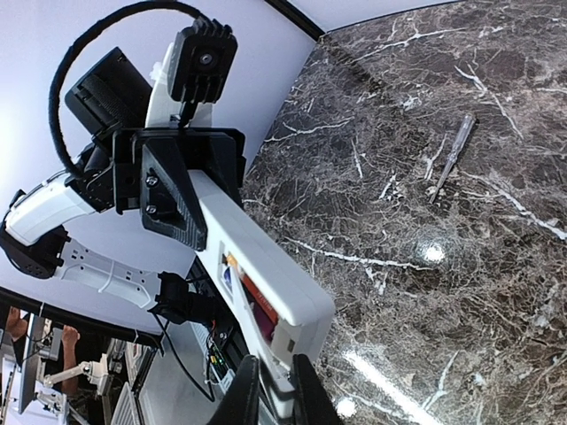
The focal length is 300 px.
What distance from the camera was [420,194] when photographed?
13.89 inches

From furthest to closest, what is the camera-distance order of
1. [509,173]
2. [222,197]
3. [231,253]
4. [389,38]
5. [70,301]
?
1. [70,301]
2. [389,38]
3. [509,173]
4. [222,197]
5. [231,253]

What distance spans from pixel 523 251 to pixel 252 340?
277mm

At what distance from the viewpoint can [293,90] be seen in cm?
73.0

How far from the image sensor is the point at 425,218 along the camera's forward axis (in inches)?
13.17

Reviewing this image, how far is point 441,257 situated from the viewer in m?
0.301

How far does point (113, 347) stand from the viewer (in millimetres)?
1129

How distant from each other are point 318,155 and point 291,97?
25.5 cm

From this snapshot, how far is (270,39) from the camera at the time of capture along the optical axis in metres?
0.734

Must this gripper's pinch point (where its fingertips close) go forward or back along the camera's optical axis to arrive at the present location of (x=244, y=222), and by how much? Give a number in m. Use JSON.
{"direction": "forward", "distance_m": 0.051}

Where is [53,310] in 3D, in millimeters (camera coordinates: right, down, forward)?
(-582, 255, 624)

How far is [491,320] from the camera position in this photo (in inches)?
9.09

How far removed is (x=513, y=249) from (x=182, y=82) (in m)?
0.323

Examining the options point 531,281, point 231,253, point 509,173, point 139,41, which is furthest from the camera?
point 139,41

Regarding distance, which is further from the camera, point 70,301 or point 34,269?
point 70,301

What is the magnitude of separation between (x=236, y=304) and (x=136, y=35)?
70.4cm

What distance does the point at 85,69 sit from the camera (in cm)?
53.9

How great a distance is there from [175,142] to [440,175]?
30.7cm

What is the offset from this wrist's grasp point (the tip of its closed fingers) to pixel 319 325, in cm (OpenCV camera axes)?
(1.5, -1.4, 0.5)

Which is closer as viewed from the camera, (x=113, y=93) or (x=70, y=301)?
(x=113, y=93)

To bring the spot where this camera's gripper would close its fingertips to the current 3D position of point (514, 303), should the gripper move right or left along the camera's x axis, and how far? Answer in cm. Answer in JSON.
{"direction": "right", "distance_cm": 22.7}

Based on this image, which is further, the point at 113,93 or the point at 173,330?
the point at 173,330

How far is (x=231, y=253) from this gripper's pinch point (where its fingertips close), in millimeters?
52

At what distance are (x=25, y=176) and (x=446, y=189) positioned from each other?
0.806 metres

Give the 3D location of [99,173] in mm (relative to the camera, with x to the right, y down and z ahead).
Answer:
(-176, -40, 269)

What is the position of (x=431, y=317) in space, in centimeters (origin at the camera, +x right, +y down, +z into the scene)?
(16.8, 11.2, 28.4)

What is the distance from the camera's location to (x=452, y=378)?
237mm
